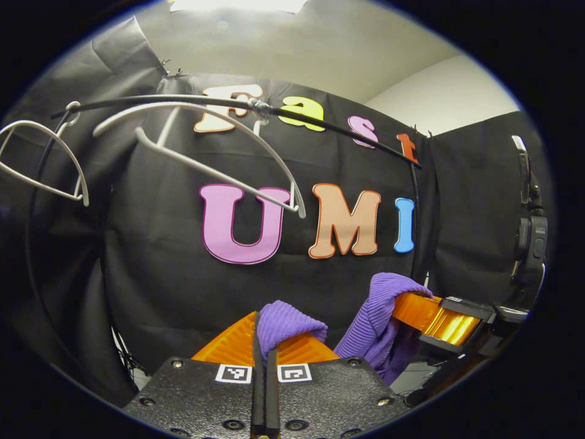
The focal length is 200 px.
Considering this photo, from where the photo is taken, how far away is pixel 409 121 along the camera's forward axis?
125.5 cm

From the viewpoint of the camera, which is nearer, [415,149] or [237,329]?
[237,329]

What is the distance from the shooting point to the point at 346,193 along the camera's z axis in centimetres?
69.1

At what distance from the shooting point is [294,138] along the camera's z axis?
0.677m

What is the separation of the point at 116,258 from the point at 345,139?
99.8cm

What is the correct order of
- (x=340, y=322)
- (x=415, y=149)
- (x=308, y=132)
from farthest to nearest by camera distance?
(x=415, y=149) > (x=308, y=132) > (x=340, y=322)

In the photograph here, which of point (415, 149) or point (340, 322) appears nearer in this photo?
point (340, 322)

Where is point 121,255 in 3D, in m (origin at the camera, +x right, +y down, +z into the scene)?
(-0.513, 0.127, 0.412)

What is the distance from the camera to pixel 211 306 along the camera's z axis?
50.9cm

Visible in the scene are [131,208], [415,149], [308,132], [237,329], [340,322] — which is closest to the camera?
[237,329]

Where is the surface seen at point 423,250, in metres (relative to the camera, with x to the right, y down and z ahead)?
(0.542, 0.139, 0.658)

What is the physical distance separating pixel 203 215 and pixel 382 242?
66.9 cm

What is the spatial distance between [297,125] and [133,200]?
67.1cm

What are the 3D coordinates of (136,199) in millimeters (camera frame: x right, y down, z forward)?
(-477, -76, 456)

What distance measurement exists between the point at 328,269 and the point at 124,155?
82.4 cm

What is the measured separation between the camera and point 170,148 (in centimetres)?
54.2

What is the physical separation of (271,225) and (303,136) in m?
0.415

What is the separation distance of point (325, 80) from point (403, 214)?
5.949ft

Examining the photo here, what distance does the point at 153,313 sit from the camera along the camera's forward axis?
42.6 centimetres

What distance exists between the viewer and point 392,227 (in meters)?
0.744

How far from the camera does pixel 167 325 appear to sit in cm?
43.7

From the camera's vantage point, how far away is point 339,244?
0.659 metres

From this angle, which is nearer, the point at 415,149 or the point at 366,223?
the point at 366,223
